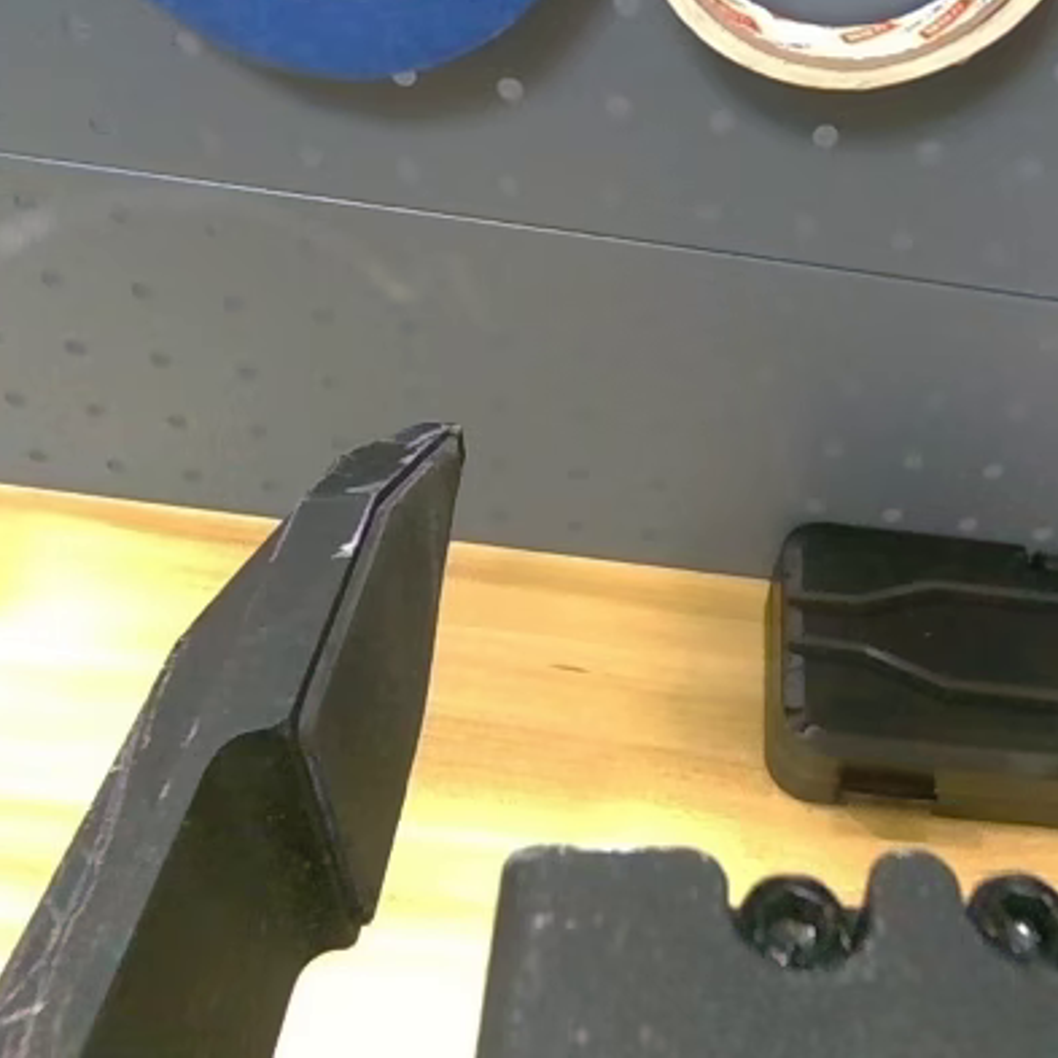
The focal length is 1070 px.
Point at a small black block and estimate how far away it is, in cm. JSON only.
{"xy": [940, 695], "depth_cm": 29.5}
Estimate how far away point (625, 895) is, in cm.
6.0
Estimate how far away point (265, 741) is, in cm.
7.4
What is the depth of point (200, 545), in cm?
33.8
